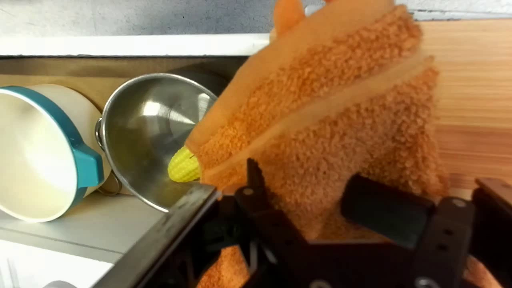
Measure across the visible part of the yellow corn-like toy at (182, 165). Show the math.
Actual size ≈ 3.0 cm
Opposite edges: (179, 149), (186, 181)
Size in the image = √((186 − 179)² + (181 − 149)²) = 33 px
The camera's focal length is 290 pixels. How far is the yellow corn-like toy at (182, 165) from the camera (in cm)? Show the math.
Depth = focal length × actual size / size in the image = 290 × 3.0 / 33 = 26.4 cm
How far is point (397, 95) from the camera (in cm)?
12.0
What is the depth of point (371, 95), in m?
0.12
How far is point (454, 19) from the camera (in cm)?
12.9
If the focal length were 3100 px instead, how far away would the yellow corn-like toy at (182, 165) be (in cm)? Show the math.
Depth = focal length × actual size / size in the image = 3100 × 3.0 / 33 = 281.8 cm
